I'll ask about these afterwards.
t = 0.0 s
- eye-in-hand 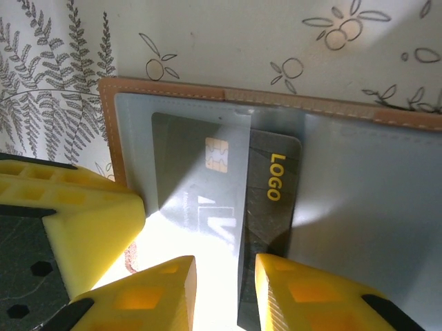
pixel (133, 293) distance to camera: 69 mm
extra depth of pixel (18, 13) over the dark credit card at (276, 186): 50 mm
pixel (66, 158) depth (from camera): 155 mm
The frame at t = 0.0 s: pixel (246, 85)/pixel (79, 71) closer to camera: pixel (246, 85)
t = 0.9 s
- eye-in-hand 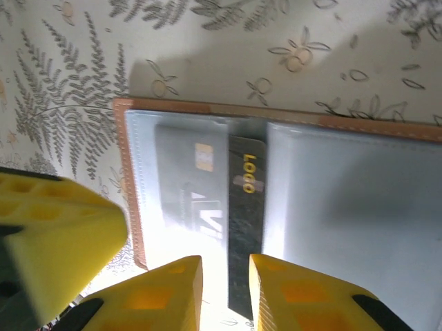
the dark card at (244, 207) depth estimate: 104 mm
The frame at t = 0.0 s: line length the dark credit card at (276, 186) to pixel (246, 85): 33 mm
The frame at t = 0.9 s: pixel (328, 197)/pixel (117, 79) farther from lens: pixel (117, 79)
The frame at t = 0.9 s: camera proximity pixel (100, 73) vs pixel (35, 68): pixel (100, 73)
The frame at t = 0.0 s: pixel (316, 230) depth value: 80 mm
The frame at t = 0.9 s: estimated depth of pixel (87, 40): 141 mm
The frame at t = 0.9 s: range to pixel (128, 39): 125 mm
